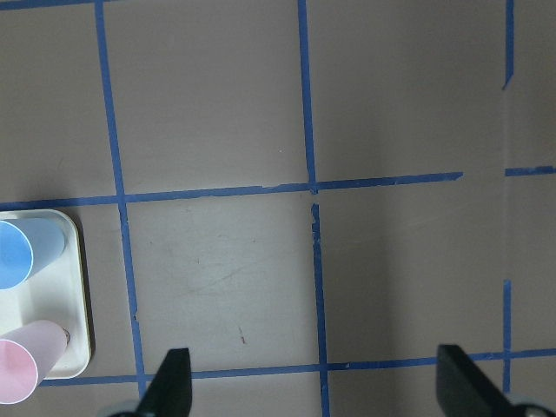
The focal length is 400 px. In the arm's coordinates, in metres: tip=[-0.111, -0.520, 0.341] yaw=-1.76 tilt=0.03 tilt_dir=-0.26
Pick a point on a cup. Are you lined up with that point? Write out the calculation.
Cup: at (31, 347)
Where the gripper would land: (292, 232)
Gap right in the image ≈ -0.295 m
Gap up in the image ≈ -0.113 m
Image right, in the arm's axes = (cos(yaw), sin(yaw)) = (cos(-1.76), sin(-1.76)) = (-0.188, -0.982)
Image up, in the arm's axes = (-sin(yaw), cos(yaw)) = (0.982, -0.188)
Move = gap right × image right + gap up × image up = -0.295 × (-0.188, -0.982) + (-0.113) × (0.982, -0.188) = (-0.056, 0.311) m
New position = tip + move = (-0.111, -0.520) + (-0.056, 0.311) = (-0.167, -0.209) m
Length of the move = √((-0.056)² + 0.311²) = 0.316 m
Lined up (within 0.02 m)? 0.316 ≥ 0.02, so no
